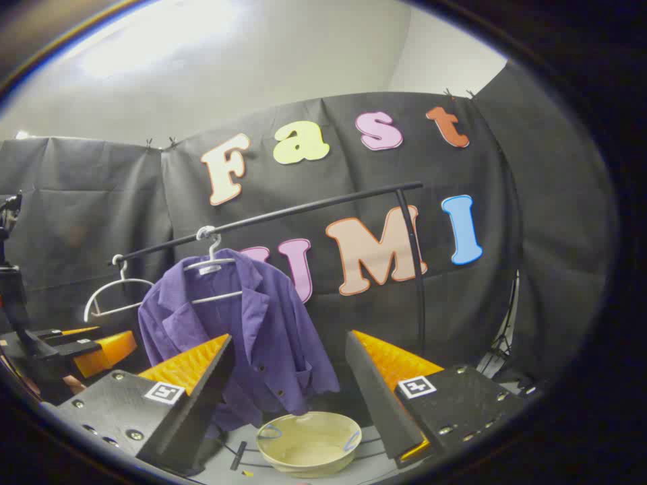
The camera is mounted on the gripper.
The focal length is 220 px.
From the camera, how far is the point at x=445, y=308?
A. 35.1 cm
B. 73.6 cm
B. 73.6 cm
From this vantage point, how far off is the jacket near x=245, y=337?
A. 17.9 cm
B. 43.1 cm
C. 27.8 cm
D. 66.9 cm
B. 43.1 cm
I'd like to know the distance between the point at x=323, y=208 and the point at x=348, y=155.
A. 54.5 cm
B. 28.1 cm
B. 28.1 cm
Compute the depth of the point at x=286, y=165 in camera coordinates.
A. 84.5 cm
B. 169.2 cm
A. 84.5 cm
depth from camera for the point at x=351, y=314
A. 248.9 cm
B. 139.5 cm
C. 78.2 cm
C. 78.2 cm
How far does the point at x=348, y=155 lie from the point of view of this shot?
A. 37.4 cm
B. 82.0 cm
B. 82.0 cm
